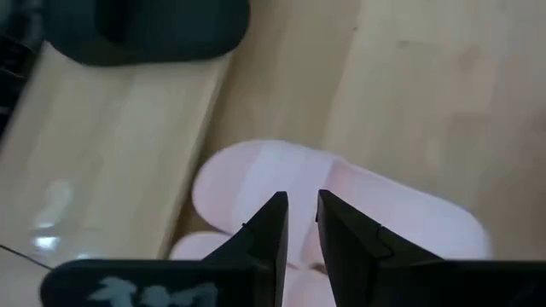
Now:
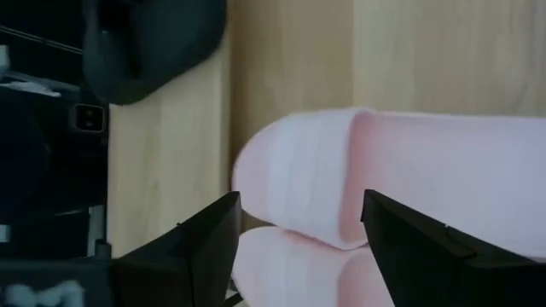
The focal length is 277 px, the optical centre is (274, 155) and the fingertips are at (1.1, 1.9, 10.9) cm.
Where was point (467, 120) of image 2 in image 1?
[410, 191]
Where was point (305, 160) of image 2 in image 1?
[285, 185]
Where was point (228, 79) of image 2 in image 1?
[220, 87]
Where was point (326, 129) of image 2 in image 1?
[308, 165]
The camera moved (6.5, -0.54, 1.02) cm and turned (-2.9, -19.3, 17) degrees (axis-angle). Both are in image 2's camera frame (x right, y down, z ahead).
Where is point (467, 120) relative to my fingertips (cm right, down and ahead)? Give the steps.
In image 1: (410, 191)
Lens distortion: small
Corrected for the turn = (410, 191) rotated by (2.9, 19.3, -17) degrees = (558, 116)
Disparity in x = 558 - 467 = 91 px
Pixels from centre = 558 - 274 = 284 px
Depth = (focal length * move right - pixels from centre * move ahead) / disparity = (277 * 6.5 - 284 * 1.02) / 91 = (1800.5 - 289.68) / 91 = 1510.82 / 91 = 16.6 cm
Right of the camera = (x - centre x) * depth / focal length = (467 - 274) * 16.6 / 277 = 11.6 cm
Down from the camera = (y - centre y) * depth / focal length = (120 - 155) * 16.6 / 277 = -2.1 cm
Offset = (right, down, depth) - fingertips = (11.6, -2.1, 16.6) - (1.1, 1.9, 10.9) = (10.5, -4.0, 5.7) cm
If I closed now, would that point be between the fingertips? no
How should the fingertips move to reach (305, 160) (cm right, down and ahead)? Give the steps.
In image 1: (285, 185)
Lens distortion: small
Corrected for the turn = (285, 185) rotated by (2.9, 19.3, -17) degrees = (389, 153)
Disparity in x = 389 - 305 = 84 px
Pixels from centre = 389 - 274 = 115 px
Depth = (focal length * move right - pixels from centre * move ahead) / disparity = (277 * 6.5 - 115 * 1.02) / 84 = (1800.5 - 117.3) / 84 = 1683.2 / 84 = 20.0 cm
Right of the camera = (x - centre x) * depth / focal length = (305 - 274) * 20.0 / 277 = 2.2 cm
Down from the camera = (y - centre y) * depth / focal length = (160 - 155) * 20.0 / 277 = 0.4 cm
Offset = (right, down, depth) - fingertips = (2.2, 0.4, 20.0) - (1.1, 1.9, 10.9) = (1.1, -1.5, 9.1) cm
If I closed now, would that point be between the fingertips? no
